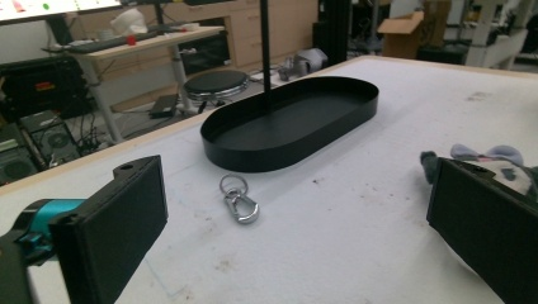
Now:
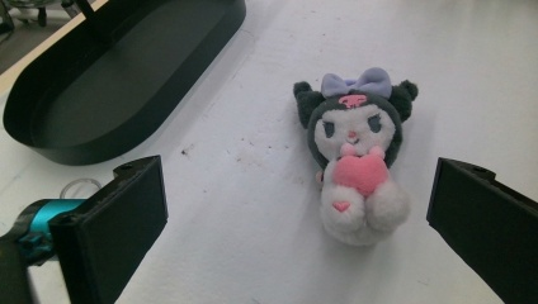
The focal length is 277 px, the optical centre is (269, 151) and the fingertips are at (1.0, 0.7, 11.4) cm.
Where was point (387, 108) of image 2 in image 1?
[521, 167]
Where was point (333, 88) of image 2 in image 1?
[462, 150]
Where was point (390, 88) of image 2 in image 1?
[522, 160]
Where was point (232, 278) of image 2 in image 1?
[347, 276]
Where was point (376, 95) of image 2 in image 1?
[507, 160]
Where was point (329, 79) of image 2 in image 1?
[458, 146]
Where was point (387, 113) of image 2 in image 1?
[522, 169]
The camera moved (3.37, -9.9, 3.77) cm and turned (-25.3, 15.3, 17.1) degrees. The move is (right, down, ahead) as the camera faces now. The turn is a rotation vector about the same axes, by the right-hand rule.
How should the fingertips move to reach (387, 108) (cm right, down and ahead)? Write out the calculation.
Match in image 1: (521, 167)
Lens distortion: small
With the camera's turn undone = (521, 167) rotated by (25.3, -15.3, -17.1) degrees = (408, -14)
Shift in y = -14 - 108 = -122 px
Pixels from centre = -14 - 151 = -165 px
Depth = (focal length × move down - pixels from centre × move ahead) / shift = (277 × (-9.9) - (-165) × 3.77) / (-122) = (-2742.3 - (-622.05)) / (-122) = -2120.25 / (-122) = 17.4 cm
Right of the camera = (x - centre x) × depth / focal length = (387 - 269) × 17.4 / 277 = 7.4 cm
Down from the camera = (y - centre y) × depth / focal length = (108 - 151) × 17.4 / 277 = -2.7 cm
From the fingertips = (right, down, depth) - fingertips = (7.4, -2.7, 17.4) - (1.0, 0.7, 11.4) = (6.4, -3.4, 6.0) cm
If I closed now, would that point be between the fingertips? no
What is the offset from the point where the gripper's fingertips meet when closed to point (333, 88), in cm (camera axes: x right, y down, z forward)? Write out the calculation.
Match in image 1: (462, 150)
Lens distortion: small
With the camera's turn undone = (462, 150) rotated by (25.3, -15.3, -17.1) degrees = (359, -20)
Shift in y = -20 - 88 = -108 px
Pixels from centre = -20 - 151 = -171 px
Depth = (focal length × move down - pixels from centre × move ahead) / shift = (277 × (-9.9) - (-171) × 3.77) / (-108) = (-2742.3 - (-644.67)) / (-108) = -2097.63 / (-108) = 19.4 cm
Right of the camera = (x - centre x) × depth / focal length = (333 - 269) × 19.4 / 277 = 4.5 cm
Down from the camera = (y - centre y) × depth / focal length = (88 - 151) × 19.4 / 277 = -4.4 cm
From the fingertips = (right, down, depth) - fingertips = (4.5, -4.4, 19.4) - (1.0, 0.7, 11.4) = (3.5, -5.1, 8.0) cm
If I closed now, would that point be between the fingertips? no
